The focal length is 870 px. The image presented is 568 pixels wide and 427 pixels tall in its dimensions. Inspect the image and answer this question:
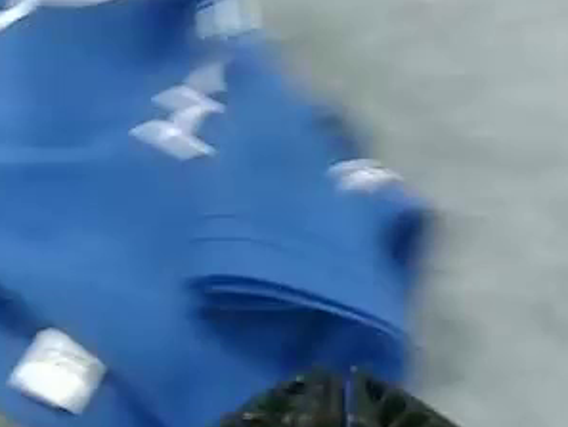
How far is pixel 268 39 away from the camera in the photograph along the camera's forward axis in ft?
0.958

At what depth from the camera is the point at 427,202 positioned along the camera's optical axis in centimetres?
28.0

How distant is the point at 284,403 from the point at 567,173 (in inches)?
7.41

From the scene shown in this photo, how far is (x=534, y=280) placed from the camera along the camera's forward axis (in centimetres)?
27.4

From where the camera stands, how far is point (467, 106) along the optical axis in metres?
0.286

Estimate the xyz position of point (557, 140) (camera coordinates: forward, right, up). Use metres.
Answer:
(0.283, 0.091, 0.025)

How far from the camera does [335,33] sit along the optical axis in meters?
0.292

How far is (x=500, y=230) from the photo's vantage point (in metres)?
0.278

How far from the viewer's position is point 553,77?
28.8 cm

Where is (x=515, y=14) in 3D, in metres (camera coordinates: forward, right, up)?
(0.293, 0.078, 0.067)

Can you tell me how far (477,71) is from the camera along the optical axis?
28.9 centimetres

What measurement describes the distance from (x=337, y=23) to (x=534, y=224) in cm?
9.3

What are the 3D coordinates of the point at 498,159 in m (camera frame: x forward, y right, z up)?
(0.283, 0.070, 0.018)

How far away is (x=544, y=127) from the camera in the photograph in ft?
0.933
